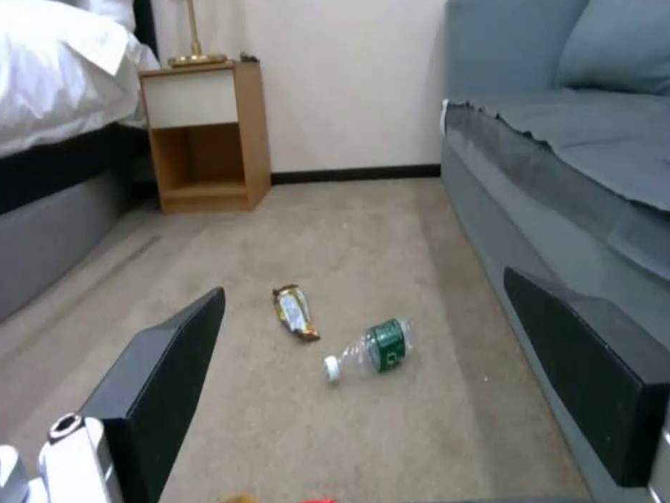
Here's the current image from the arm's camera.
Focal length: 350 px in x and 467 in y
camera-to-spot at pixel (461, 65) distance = 1366 millimetres.
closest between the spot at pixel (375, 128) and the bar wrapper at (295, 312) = The bar wrapper at (295, 312).
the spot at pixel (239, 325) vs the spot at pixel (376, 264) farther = The spot at pixel (376, 264).
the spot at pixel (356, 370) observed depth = 645 millimetres.
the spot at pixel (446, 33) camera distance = 1401 millimetres.
